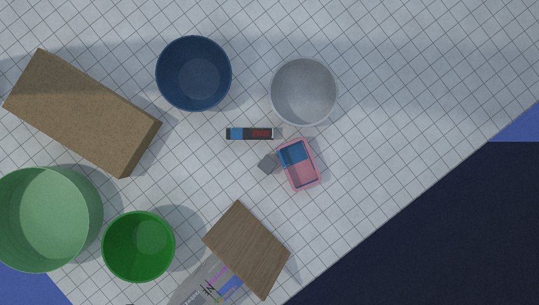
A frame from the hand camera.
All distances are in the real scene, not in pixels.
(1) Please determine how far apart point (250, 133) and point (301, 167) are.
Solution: 9 cm.
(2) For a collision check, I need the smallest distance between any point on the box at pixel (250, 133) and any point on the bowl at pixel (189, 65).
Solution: 3 cm.
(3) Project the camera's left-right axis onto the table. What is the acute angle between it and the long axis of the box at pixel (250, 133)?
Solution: 0°.
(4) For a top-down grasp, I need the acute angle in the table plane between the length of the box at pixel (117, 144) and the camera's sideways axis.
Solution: 32°.
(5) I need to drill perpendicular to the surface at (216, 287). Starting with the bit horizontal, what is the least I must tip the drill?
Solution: 90°.
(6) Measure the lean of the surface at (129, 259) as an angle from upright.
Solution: 32°.
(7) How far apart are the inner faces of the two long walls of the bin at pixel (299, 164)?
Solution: 4 cm.
